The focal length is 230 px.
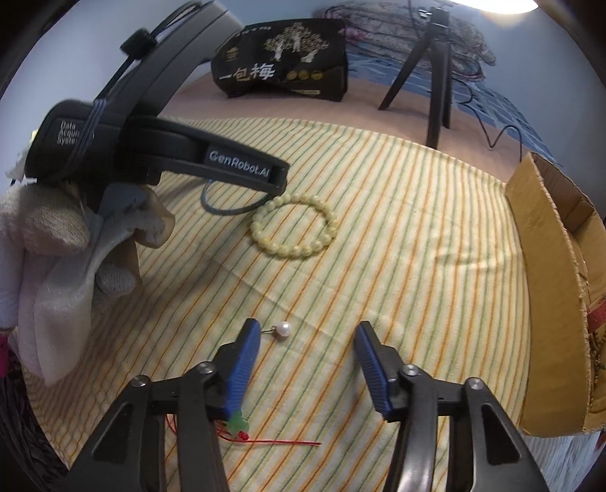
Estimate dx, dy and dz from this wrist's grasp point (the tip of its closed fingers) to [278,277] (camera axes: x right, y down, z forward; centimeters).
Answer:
(-1.8, -2.7, 1.5)

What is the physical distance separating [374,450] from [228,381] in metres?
0.089

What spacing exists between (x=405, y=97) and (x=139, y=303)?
0.503 metres

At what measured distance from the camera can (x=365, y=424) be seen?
9.9 cm

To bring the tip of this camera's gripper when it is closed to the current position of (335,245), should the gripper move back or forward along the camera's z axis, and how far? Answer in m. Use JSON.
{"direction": "forward", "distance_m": 0.026}

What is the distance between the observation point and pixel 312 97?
30.6cm

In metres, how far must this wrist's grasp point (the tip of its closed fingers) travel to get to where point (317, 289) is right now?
0.024

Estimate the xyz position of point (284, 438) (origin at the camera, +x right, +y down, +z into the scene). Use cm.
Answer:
(-1.1, 9.2, 9.7)

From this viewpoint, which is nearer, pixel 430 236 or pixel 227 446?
pixel 227 446

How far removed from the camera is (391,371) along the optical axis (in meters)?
0.076

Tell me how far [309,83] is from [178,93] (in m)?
0.359

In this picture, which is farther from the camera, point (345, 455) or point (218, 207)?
point (218, 207)

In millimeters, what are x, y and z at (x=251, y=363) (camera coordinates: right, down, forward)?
(-24, 44, 94)

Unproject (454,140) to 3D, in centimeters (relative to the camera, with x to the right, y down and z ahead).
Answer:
(21.7, -17.8, 25.0)

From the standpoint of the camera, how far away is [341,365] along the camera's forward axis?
0.381 feet

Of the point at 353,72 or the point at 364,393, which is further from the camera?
the point at 353,72

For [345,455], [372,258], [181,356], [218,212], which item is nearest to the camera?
[345,455]

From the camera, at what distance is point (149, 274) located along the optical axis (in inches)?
5.85

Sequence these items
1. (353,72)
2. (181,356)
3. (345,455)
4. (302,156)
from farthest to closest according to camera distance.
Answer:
(353,72), (302,156), (181,356), (345,455)

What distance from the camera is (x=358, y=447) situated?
9.2 cm

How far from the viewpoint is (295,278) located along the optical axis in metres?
0.144

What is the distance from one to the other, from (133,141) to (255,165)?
5.7 cm

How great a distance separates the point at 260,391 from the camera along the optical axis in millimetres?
110

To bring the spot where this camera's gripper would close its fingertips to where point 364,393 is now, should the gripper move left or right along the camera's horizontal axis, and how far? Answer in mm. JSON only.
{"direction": "right", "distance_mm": 31}

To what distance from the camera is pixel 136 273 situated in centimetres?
10.6

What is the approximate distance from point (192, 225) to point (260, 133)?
0.143 m

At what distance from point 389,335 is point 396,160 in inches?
6.78
